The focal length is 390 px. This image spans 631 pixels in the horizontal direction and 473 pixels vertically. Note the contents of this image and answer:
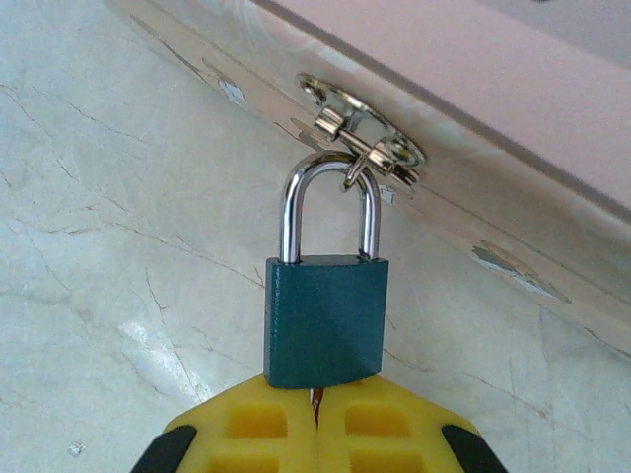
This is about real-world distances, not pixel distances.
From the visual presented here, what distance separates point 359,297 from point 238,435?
0.03 m

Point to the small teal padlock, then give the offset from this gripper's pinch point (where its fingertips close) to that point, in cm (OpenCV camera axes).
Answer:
(325, 320), offset (0.1, -1.9, -1.8)

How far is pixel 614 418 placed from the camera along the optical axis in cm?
11.3

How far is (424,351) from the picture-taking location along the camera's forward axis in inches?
4.87

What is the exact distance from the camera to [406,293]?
12.6cm

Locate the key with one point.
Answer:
(315, 397)

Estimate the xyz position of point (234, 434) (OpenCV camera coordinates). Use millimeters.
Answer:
(-14, 35, 69)

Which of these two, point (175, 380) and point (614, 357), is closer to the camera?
point (614, 357)

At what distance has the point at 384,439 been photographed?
6.0 cm

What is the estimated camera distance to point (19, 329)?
15.0cm

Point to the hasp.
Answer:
(361,148)

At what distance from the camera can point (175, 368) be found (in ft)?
0.45

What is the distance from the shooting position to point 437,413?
6.7 centimetres

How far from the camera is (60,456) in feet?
0.47

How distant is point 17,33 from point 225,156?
0.365 ft

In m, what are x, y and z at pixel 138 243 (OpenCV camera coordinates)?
(-0.065, 0.002, 0.145)

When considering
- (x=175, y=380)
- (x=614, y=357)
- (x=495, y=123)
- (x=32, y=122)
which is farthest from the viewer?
(x=32, y=122)

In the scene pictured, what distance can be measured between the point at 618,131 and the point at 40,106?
0.19m

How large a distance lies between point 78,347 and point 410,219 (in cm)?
13.0

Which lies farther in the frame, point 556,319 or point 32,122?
point 32,122
